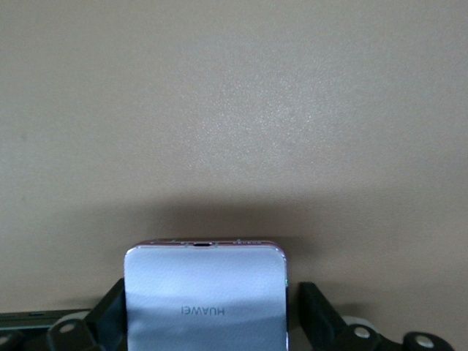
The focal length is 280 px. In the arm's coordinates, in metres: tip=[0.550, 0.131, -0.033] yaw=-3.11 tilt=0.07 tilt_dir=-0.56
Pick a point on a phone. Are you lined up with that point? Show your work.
Phone: at (205, 292)
Spot straight below the gripper: (218, 285)
Offset right in the picture ≈ -0.001 m
Offset up in the picture ≈ 0.014 m, ignoring height (the point only appears below the landing spot because of the viewpoint)
Picture right, in the arm's axes = (cos(yaw), sin(yaw)) = (cos(-3.11), sin(-3.11)) = (-1.000, -0.032)
Picture up, in the arm's axes = (-sin(yaw), cos(yaw)) = (0.032, -1.000)
Move = offset right × picture right + offset up × picture up = -0.001 × (-1.000, -0.032) + 0.014 × (0.032, -1.000) = (0.001, -0.014) m
New position = tip + move = (0.550, 0.131) + (0.001, -0.014) = (0.551, 0.117) m
Length of the move = √(0.001² + (-0.014)²) = 0.014 m
Lined up (within 0.02 m)? 0.014 < 0.02, so yes
